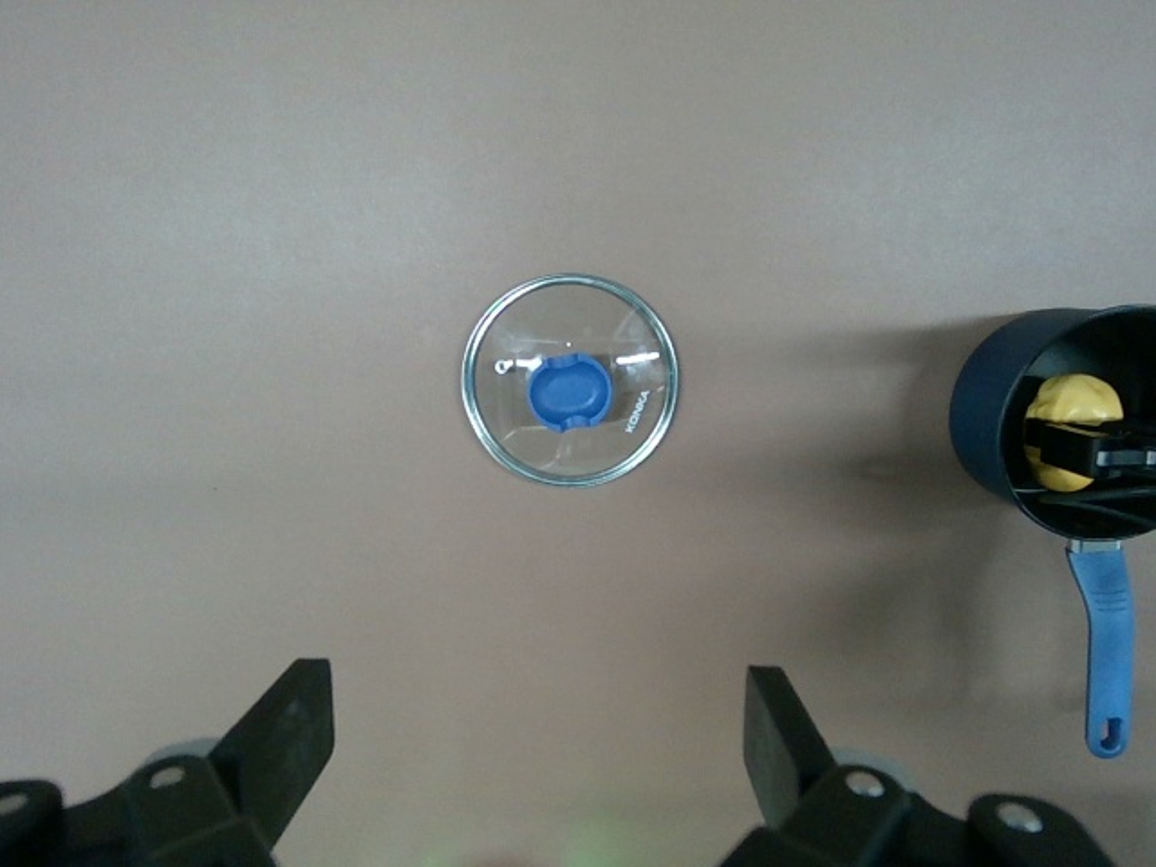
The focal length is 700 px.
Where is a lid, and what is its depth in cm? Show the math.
Pixel: (571, 365)
Endpoints: (463, 380), (678, 380)
Size in pixels = 678 - 463 = 215 px
Physical size: about 17.3 cm
Distance from the camera = focal length * physical size / size in pixels = 700 * 17.3 / 215 = 56.3 cm
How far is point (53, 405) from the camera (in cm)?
57.7
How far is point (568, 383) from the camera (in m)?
0.515
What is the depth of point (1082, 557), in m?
0.521
